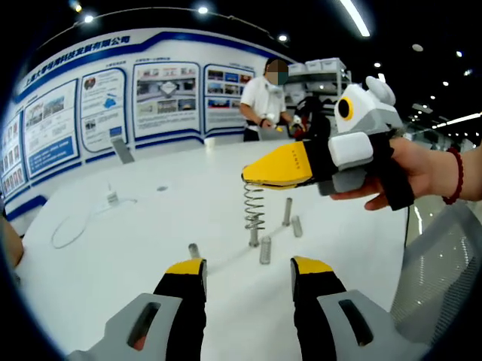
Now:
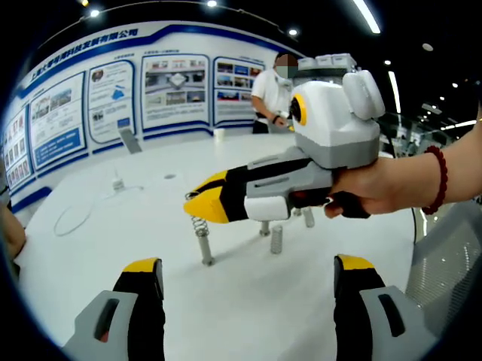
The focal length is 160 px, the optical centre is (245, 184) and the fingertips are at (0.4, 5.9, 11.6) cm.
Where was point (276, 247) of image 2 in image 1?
[265, 257]
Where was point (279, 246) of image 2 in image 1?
[268, 256]
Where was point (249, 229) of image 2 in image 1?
[239, 241]
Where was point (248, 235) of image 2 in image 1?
[237, 247]
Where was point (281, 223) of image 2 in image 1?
[269, 234]
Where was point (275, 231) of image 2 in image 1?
[264, 242]
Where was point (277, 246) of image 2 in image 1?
[267, 257]
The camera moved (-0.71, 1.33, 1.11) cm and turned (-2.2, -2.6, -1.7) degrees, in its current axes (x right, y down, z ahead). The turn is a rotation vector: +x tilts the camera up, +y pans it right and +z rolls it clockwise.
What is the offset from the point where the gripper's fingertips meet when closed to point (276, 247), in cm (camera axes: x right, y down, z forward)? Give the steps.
Match in image 1: (265, 257)
Lens distortion: small
Without the rotation = (265, 257) rotated by (2.2, 2.6, 1.7) degrees = (270, 251)
Shift in x = 270 - 276 = -6 px, too small to triangulate
Depth by eye: about 21.2 cm
Right of the camera: about 4.4 cm
Down from the camera: about 8.9 cm
From the fingertips = (right, down, depth) - fingertips = (4.4, 8.9, 21.2) - (0.4, 5.9, 11.6) = (4.0, 3.0, 9.6) cm
Between the fingers? no
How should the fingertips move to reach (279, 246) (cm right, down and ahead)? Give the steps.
Match in image 1: (268, 256)
Lens distortion: small
Without the rotation = (268, 256) rotated by (2.2, 2.6, 1.7) degrees = (273, 250)
Shift in x = 273 - 279 = -6 px, too small to triangulate
Depth by eye: about 21.2 cm
Right of the camera: about 4.8 cm
Down from the camera: about 8.8 cm
From the fingertips = (right, down, depth) - fingertips = (4.8, 8.8, 21.2) - (0.4, 5.9, 11.6) = (4.4, 2.9, 9.6) cm
Between the fingers? no
